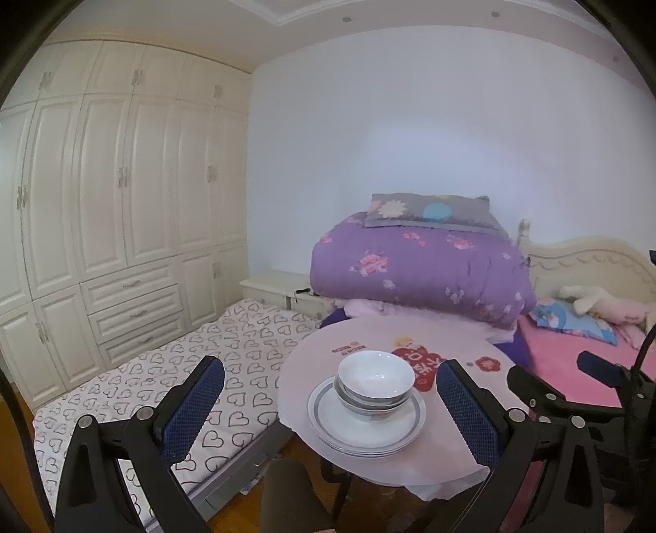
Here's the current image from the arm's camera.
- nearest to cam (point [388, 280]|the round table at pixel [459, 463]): The round table at pixel [459, 463].
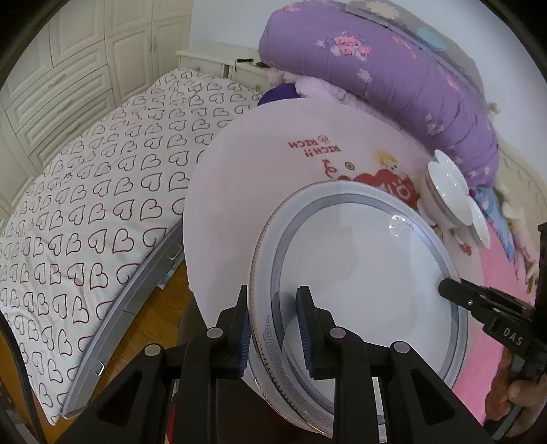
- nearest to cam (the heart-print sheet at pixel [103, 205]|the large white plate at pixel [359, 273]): The large white plate.
